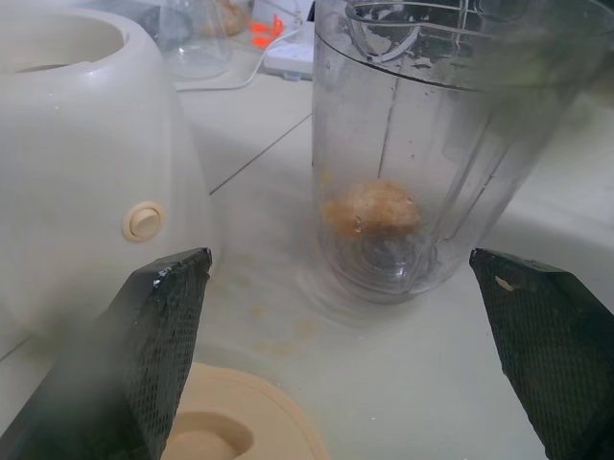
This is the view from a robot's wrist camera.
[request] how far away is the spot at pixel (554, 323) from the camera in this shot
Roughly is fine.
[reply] 7 cm
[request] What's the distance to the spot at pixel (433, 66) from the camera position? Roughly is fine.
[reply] 13 cm
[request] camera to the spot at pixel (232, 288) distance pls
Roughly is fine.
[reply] 26 cm
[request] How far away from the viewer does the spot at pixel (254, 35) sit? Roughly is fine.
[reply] 63 cm
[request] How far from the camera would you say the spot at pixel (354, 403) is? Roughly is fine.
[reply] 20 cm
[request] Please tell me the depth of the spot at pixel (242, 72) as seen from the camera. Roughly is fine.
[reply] 53 cm
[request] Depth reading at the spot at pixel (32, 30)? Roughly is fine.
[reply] 20 cm
